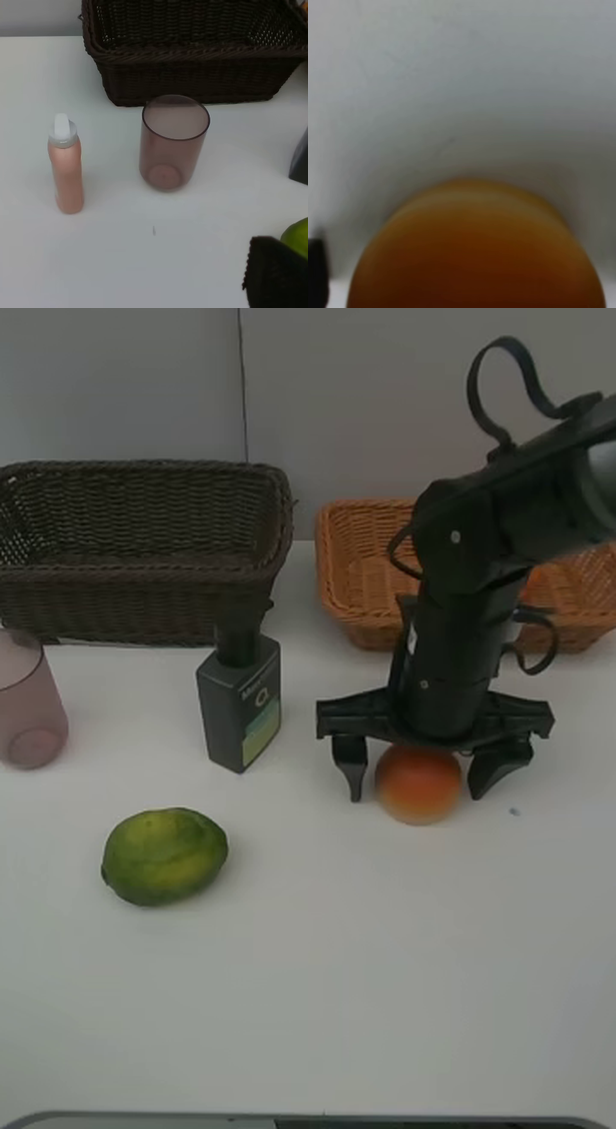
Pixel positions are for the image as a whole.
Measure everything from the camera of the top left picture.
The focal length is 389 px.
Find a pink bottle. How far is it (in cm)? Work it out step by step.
Position in the image: (65, 167)
Opposite edges: (51, 164), (81, 162)
Apparent size = √((81 − 51)² + (164 − 162)²) = 30 px
True size ≈ 2.9 cm
Depth = focal length × true size / apparent size = 389 × 2.9 / 30 = 37.6 cm
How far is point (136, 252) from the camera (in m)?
0.410
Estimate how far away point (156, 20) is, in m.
0.623
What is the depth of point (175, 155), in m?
0.398
